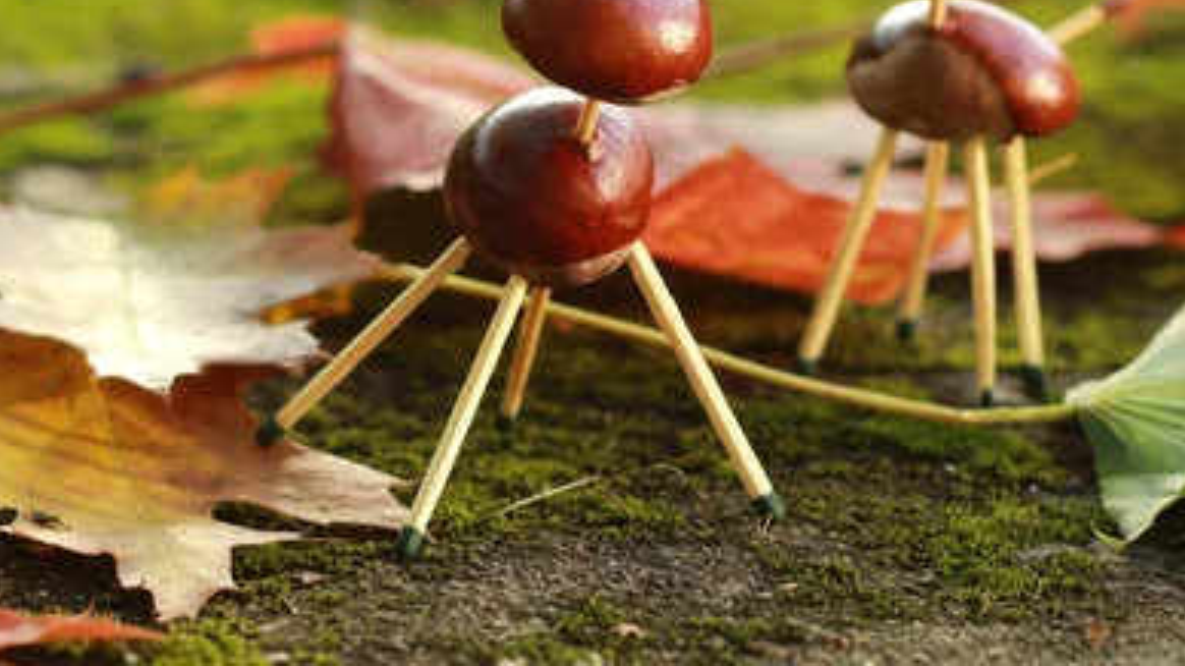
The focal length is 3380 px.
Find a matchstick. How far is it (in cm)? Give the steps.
Location: (459, 420)
Edges: (401, 557), (520, 276)
Apparent size = √((520 - 401)² + (557 - 276)²) = 305 px
Real size ≈ 3.6 cm
Distance = focal length · real size / apparent size = 3380 · 3.6 / 305 = 39.9 cm
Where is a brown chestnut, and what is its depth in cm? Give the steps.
Location: (960, 74)
Edges: (847, 59), (1076, 90)
Apparent size = √((1076 - 847)² + (90 - 59)²) = 231 px
Real size ≈ 2.9 cm
Distance = focal length · real size / apparent size = 3380 · 2.9 / 231 = 42.4 cm
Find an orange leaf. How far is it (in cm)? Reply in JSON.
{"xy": [111, 465], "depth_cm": 40.6}
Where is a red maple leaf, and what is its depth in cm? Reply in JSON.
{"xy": [700, 169], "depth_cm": 44.8}
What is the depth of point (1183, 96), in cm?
61.6
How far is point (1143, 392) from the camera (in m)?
0.431
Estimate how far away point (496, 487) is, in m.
0.421
